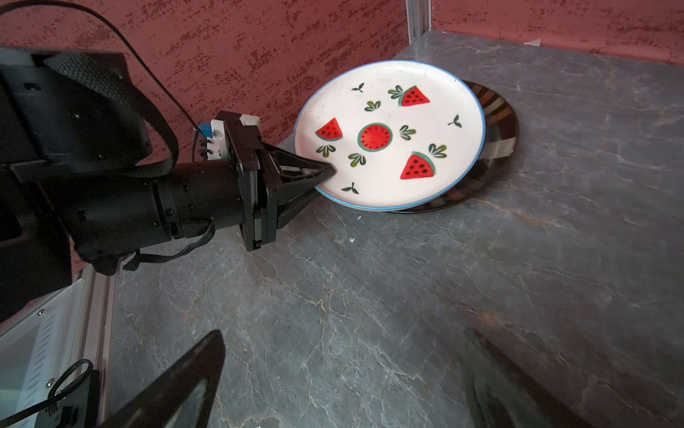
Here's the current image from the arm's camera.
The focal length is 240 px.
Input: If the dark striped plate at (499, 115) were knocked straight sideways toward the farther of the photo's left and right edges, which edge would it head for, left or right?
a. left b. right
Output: a.
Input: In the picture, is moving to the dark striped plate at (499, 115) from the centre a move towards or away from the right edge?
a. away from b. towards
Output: b.
